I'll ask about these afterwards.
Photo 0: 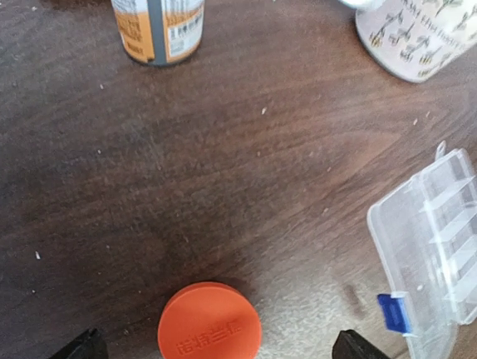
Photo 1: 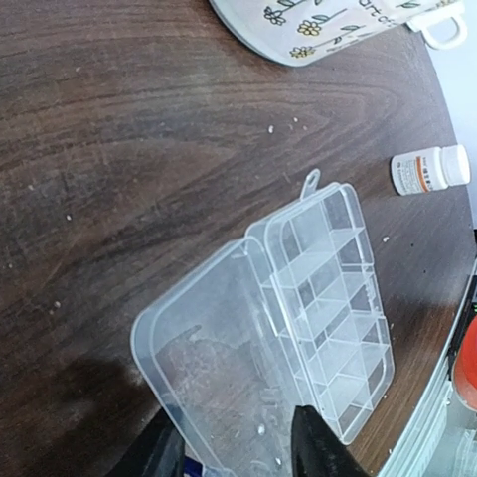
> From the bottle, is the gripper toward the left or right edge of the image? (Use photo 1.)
left
